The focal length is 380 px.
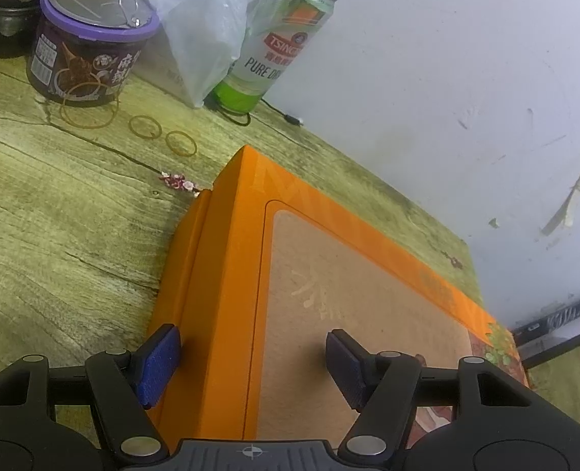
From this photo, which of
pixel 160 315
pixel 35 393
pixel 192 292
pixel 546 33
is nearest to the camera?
pixel 35 393

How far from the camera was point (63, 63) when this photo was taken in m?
0.227

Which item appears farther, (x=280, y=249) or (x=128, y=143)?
(x=128, y=143)

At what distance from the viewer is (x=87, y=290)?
0.201m

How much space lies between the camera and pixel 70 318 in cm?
18.6

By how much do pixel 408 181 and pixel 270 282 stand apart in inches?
16.86

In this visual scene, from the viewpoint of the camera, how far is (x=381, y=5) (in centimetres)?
34.7

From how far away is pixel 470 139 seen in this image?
0.475 m

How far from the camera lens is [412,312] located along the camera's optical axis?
0.732 ft

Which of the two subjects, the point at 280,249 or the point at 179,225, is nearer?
the point at 280,249

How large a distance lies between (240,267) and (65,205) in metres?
0.144

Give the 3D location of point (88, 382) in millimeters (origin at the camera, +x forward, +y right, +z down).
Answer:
(79, -49, 36)

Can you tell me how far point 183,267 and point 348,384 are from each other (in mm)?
107

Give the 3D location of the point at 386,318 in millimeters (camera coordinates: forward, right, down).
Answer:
(203, 54, 45)

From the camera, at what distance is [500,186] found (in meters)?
0.536

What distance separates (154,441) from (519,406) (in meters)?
0.080

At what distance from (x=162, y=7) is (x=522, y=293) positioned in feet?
2.921

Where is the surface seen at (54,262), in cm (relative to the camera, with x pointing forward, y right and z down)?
(19.6, -14.0, 1.5)

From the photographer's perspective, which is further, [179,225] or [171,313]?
[179,225]

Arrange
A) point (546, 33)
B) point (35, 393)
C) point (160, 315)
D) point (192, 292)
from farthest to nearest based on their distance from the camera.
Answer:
point (546, 33) > point (160, 315) > point (192, 292) > point (35, 393)

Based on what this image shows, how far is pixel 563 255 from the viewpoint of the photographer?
66.5 centimetres

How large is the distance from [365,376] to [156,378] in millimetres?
63

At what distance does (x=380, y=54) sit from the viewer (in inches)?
15.44
